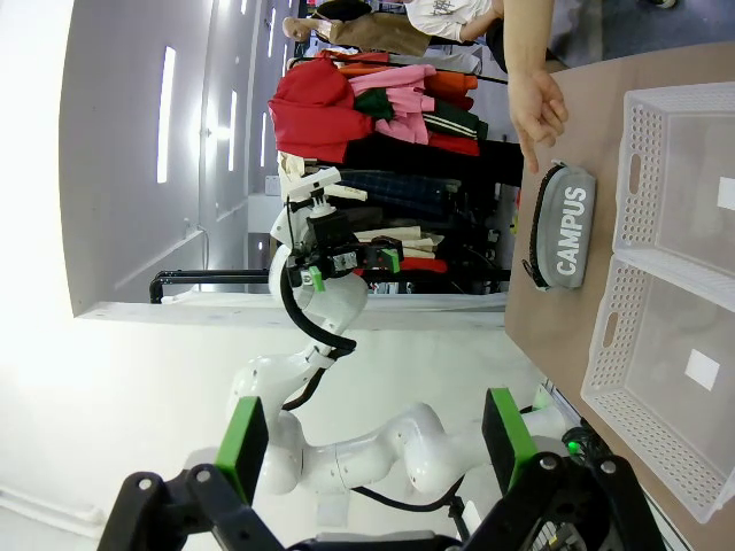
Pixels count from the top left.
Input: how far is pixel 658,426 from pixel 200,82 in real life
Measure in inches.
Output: Just about 151.7 in.
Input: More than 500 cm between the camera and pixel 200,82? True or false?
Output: false
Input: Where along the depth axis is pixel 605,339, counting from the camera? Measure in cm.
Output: Looks like 52.9 cm.
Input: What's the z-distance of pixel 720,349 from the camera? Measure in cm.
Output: Depth: 35.2 cm.
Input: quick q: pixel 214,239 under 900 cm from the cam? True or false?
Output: true
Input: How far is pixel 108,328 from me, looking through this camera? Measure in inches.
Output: It's 67.6 in away.
